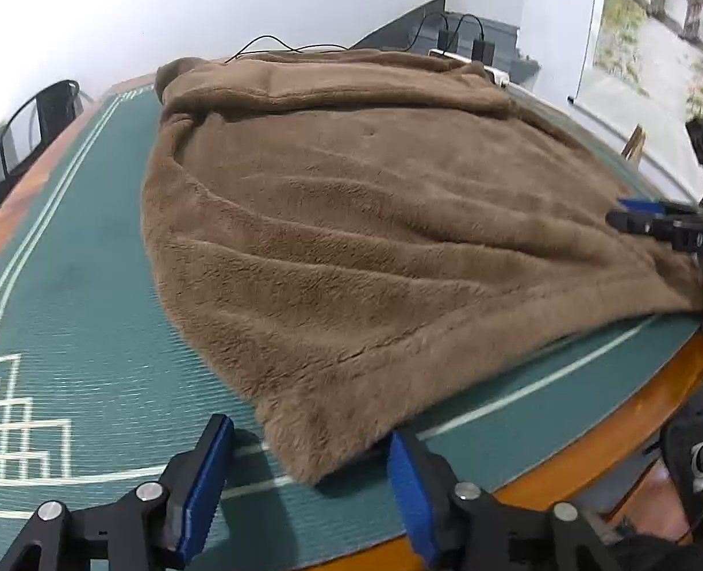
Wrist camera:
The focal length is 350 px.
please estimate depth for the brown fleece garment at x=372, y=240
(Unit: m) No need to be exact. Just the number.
0.17
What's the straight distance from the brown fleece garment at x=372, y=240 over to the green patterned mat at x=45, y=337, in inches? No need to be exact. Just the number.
7
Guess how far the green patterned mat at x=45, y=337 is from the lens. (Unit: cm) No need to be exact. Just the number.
13
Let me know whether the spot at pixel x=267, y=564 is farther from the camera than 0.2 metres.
no
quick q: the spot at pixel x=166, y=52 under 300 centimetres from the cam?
yes
